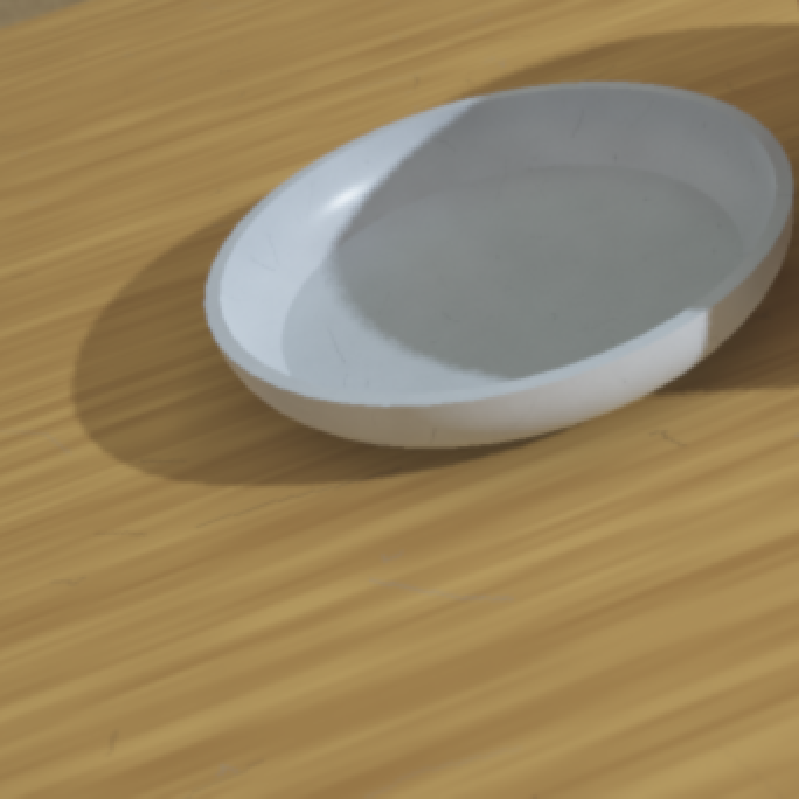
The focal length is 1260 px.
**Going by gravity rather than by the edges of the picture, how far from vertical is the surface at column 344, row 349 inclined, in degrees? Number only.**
90

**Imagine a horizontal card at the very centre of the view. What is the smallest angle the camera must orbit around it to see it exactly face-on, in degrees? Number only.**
55

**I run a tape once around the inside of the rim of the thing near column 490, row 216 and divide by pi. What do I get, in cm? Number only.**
11

